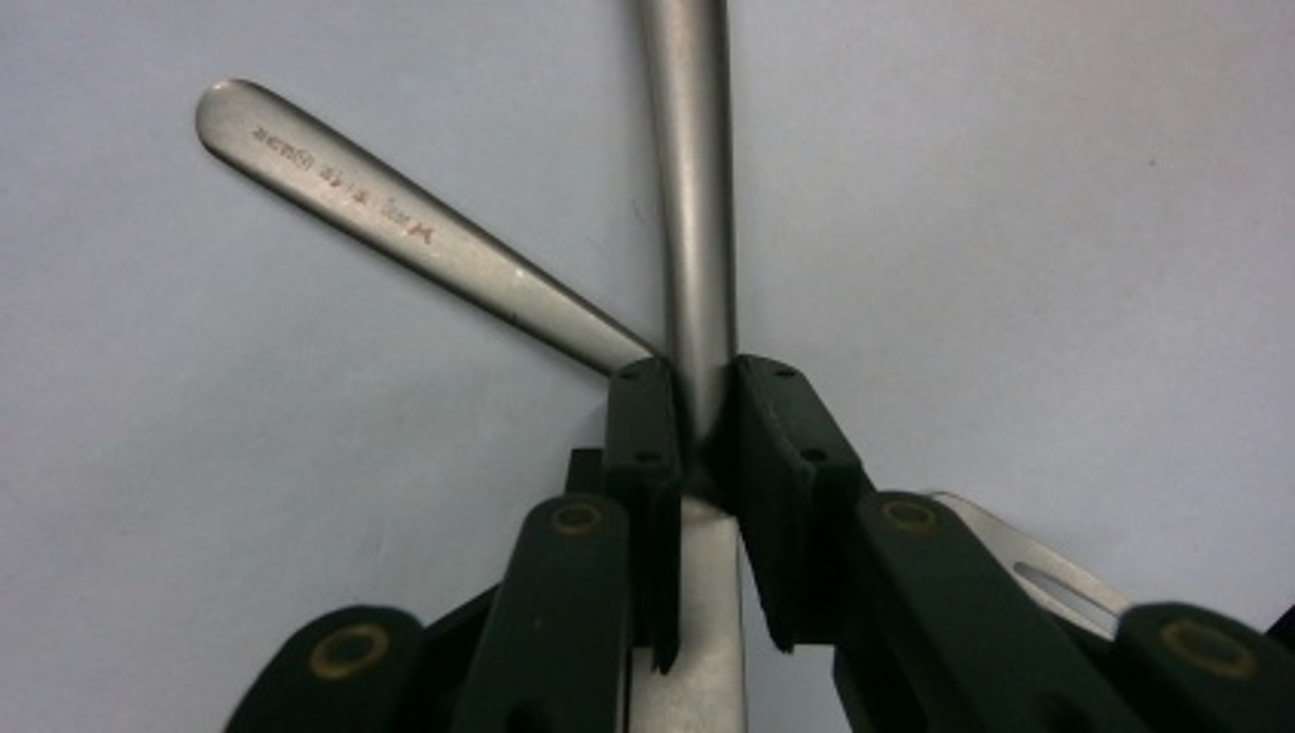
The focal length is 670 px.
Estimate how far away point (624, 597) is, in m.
0.057
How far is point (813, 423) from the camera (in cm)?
8.0
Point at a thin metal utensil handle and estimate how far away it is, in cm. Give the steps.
Location: (264, 135)
Endpoints: (403, 263), (440, 204)
Apparent span = √((440 - 403)² + (263 - 204)²) = 70 px
True span ≈ 1.1 cm
Distance = focal length × true span / apparent span = 670 × 1.1 / 70 = 10.5 cm
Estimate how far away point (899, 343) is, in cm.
12.2
